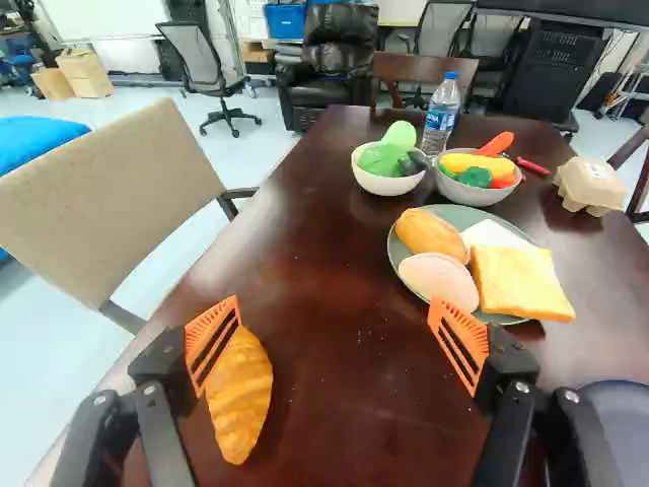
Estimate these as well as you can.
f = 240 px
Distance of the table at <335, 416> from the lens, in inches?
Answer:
10.4
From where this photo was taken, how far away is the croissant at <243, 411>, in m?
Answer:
0.241
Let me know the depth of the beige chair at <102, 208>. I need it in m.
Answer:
0.537
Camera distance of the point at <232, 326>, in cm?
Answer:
17.0
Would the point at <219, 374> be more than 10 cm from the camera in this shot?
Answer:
Yes.
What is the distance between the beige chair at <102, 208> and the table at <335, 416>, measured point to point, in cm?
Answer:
65.4
